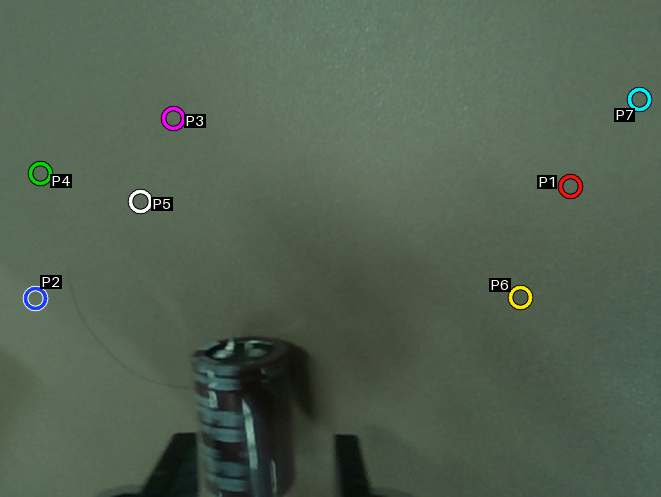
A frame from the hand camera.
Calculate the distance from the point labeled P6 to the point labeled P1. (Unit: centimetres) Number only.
3.3
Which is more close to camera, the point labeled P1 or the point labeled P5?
point labeled P1
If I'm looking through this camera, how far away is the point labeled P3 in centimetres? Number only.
16.6
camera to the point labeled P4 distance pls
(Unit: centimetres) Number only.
17.9
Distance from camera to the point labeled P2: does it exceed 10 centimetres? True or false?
True
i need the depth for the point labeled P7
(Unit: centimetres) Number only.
14.0
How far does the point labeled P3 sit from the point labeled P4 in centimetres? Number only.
5.5
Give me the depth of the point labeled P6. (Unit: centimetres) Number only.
15.3
